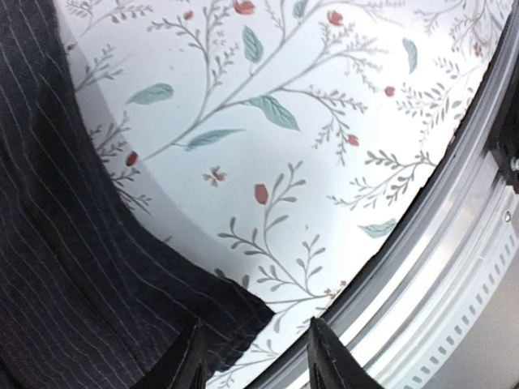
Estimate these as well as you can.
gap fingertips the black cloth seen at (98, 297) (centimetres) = 9
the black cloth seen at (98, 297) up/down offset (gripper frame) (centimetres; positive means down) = 2
